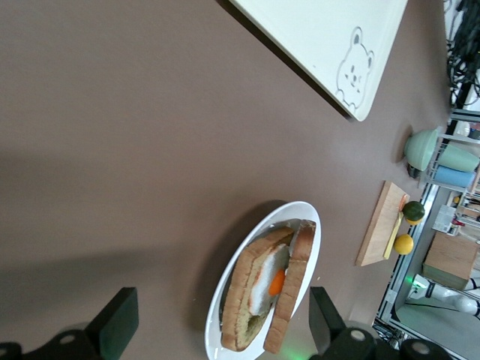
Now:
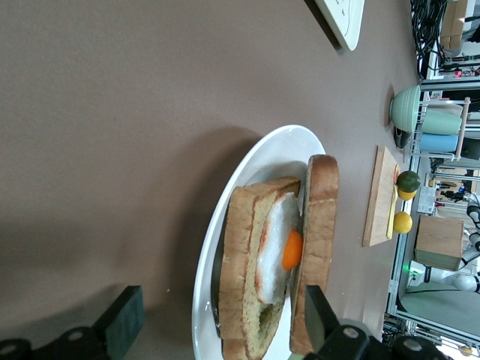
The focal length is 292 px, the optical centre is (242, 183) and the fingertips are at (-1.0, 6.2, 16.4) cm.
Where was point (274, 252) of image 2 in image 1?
[264, 285]
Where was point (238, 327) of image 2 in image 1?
[233, 328]
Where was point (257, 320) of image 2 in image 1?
[246, 324]
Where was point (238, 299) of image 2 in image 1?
[235, 312]
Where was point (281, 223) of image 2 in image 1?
[271, 267]
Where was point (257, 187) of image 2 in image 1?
[259, 245]
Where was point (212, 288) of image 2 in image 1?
[221, 301]
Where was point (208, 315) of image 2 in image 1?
[216, 317]
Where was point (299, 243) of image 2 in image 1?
[282, 280]
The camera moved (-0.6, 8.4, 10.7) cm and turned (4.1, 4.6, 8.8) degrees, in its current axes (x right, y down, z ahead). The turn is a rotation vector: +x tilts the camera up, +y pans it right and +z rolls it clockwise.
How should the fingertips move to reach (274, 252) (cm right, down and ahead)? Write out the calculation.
Same point in image 1: (264, 285)
Lens distortion: small
Without the rotation = (264, 285) rotated by (-4.1, -4.6, -8.8) degrees = (258, 306)
Disparity in y = 306 - 252 = 54 px
Pixels from centre = 306 - 183 = 123 px
Depth = (focal length * move down - pixels from centre * move ahead) / disparity = (292 * 8.4 - 123 * 10.7) / 54 = (2452.8 - 1316.1) / 54 = 1136.7 / 54 = 21.1 cm
Right of the camera = (x - centre x) * depth / focal length = (274 - 242) * 21.1 / 292 = 2.3 cm
Down from the camera = (y - centre y) * depth / focal length = (252 - 183) * 21.1 / 292 = 5.0 cm
From the fingertips = (right, down, depth) - fingertips = (2.3, 5.0, 21.1) - (-1.0, 6.2, 16.4) = (3.3, -1.2, 4.7) cm
Between the fingers? no
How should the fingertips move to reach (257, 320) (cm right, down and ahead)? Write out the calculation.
Same point in image 1: (246, 324)
Lens distortion: small
Without the rotation = (246, 324) rotated by (-4.1, -4.6, -8.8) degrees = (246, 350)
Disparity in y = 350 - 320 = 30 px
Pixels from centre = 350 - 183 = 167 px
Depth = (focal length * move down - pixels from centre * move ahead) / disparity = (292 * 8.4 - 167 * 10.7) / 30 = (2452.8 - 1786.9) / 30 = 665.9 / 30 = 22.2 cm
Right of the camera = (x - centre x) * depth / focal length = (257 - 242) * 22.2 / 292 = 1.1 cm
Down from the camera = (y - centre y) * depth / focal length = (320 - 183) * 22.2 / 292 = 10.4 cm
From the fingertips = (right, down, depth) - fingertips = (1.1, 10.4, 22.2) - (-1.0, 6.2, 16.4) = (2.1, 4.2, 5.8) cm
Between the fingers? no
